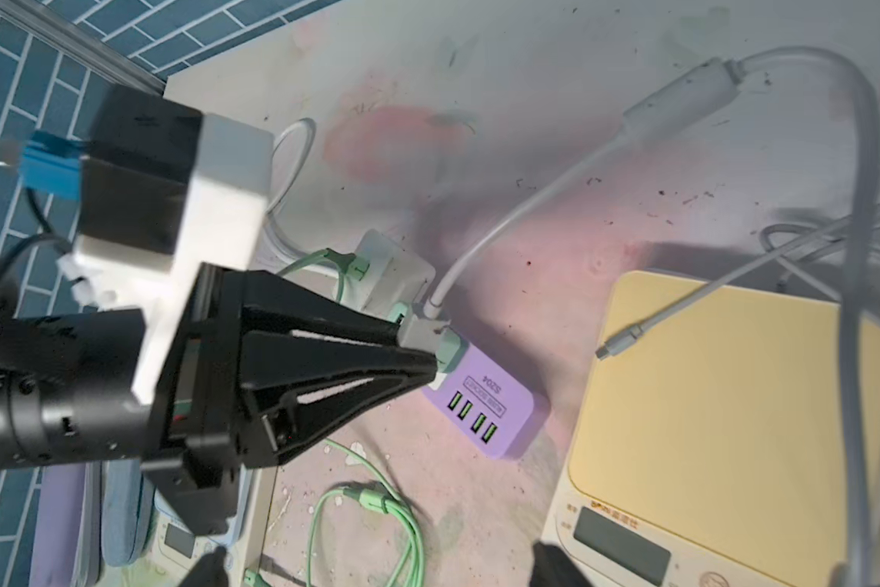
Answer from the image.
(1) How far the fingers are from the purple USB hub near x=491, y=404 (cm)? Return JSON.
Solution: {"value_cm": 26.1}
(2) What is the depth gap between the gripper fingertips and the yellow electronic scale near x=735, y=418, along the approach direction only (cm)? Return JSON.
Solution: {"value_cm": 14.2}
(3) To get my fingers lined up with the yellow electronic scale near x=735, y=418, which way and how far do I move sideways (cm)? Return JSON. Use signs: + is right.
Solution: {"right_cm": 18.3}
